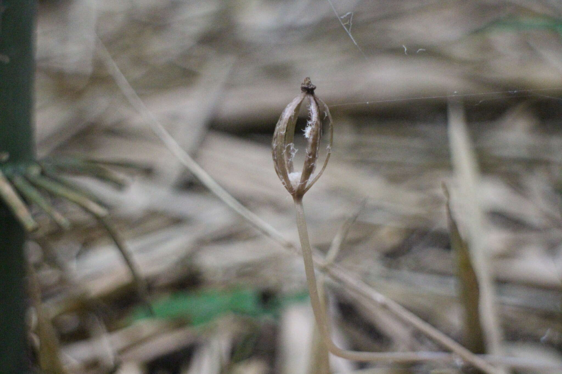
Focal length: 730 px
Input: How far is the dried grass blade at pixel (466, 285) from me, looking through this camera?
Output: approximately 190 millimetres
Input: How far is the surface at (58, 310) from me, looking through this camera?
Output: approximately 257 millimetres
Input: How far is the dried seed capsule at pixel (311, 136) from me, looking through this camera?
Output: approximately 142 millimetres
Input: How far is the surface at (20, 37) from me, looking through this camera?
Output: approximately 180 millimetres
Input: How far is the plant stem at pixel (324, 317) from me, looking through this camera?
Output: approximately 165 millimetres
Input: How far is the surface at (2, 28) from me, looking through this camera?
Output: approximately 177 millimetres
